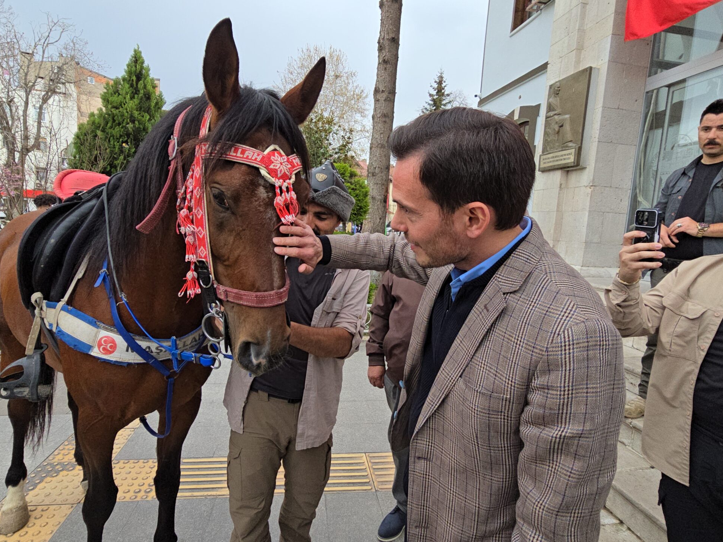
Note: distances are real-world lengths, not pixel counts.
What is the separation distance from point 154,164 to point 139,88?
14.6 meters

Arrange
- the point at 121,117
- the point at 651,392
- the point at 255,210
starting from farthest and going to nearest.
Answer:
the point at 121,117 > the point at 651,392 > the point at 255,210

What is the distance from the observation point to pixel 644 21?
15.9ft

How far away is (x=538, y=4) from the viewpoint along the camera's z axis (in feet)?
26.6

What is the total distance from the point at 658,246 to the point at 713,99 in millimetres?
5199

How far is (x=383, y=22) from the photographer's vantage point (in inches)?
265

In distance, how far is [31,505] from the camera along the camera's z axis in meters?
2.77

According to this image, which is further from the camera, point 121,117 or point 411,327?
point 121,117

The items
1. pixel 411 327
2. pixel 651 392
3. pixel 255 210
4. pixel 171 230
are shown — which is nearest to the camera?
pixel 255 210

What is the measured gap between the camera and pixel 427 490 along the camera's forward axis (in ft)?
4.00

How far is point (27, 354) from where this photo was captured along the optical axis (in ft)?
6.77

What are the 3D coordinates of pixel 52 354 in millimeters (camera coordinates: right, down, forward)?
(-1585, 428, 2160)

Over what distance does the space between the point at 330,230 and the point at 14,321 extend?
1970 millimetres

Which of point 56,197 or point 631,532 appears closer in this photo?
point 631,532

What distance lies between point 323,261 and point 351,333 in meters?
0.41

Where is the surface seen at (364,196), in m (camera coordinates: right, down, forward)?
(0.10, -3.08, 17.97)

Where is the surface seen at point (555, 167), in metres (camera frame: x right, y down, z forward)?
(2.75, -1.47, 6.24)

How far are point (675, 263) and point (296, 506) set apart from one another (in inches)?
96.0

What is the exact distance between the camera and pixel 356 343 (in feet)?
6.42

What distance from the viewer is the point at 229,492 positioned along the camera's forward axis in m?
1.95

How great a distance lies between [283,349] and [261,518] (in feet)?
3.34

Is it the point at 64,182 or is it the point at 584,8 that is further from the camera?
the point at 584,8

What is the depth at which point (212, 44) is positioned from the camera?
1.33 m
